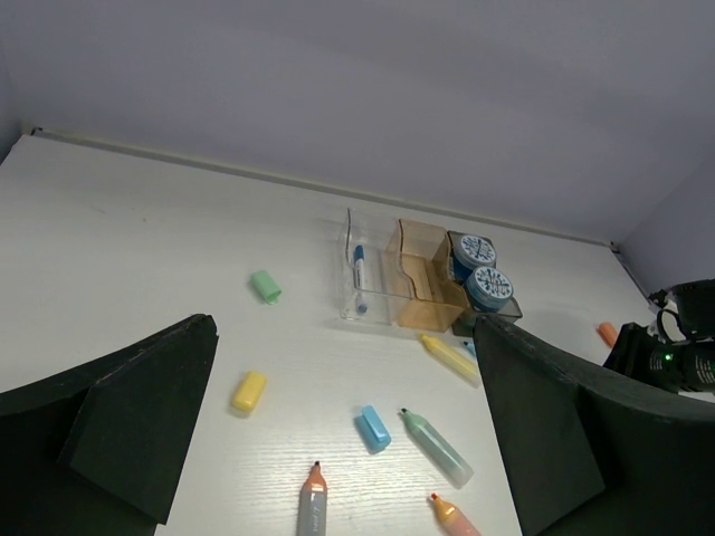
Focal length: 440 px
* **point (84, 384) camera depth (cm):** 8.6
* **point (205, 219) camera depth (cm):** 61.4
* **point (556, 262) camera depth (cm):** 84.4
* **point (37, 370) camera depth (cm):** 40.8
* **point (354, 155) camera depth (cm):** 75.7
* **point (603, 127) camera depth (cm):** 77.4
